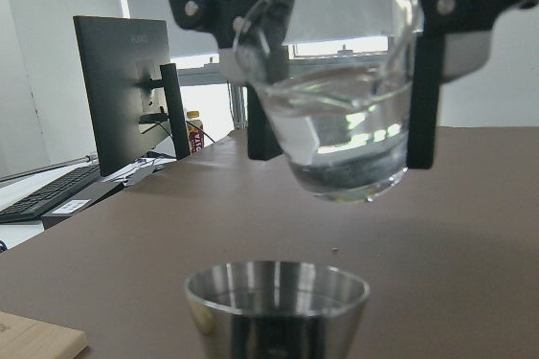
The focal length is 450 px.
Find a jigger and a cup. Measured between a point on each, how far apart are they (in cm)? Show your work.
Jigger: pixel (276, 323), depth ≈ 9.5 cm
Cup: pixel (335, 96), depth ≈ 12.3 cm
Difference across the image ≈ 5.8 cm
Depth difference = 12.3 - 9.5 = 2.8 cm
Total distance = sqrt(difference across the image^2 + depth difference^2) = sqrt(5.8^2 + 2.8^2) = 6.4 cm
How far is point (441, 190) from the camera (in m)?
0.742
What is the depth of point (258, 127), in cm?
17.8
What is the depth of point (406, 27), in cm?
12.0
